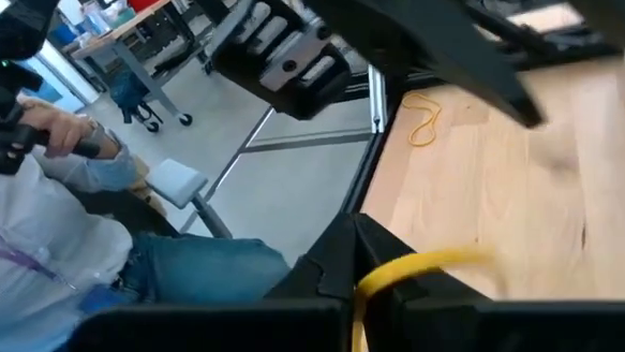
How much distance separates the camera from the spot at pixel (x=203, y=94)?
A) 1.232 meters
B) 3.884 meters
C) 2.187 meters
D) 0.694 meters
B
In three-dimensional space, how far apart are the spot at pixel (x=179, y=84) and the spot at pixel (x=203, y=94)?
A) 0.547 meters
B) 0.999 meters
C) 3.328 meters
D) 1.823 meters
B
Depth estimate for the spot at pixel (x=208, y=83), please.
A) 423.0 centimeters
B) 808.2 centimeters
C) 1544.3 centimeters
A
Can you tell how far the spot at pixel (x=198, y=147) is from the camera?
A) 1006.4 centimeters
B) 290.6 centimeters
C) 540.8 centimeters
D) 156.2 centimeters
B
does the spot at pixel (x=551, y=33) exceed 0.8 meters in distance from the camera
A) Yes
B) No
B
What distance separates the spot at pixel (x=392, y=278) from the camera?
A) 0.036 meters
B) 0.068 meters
B
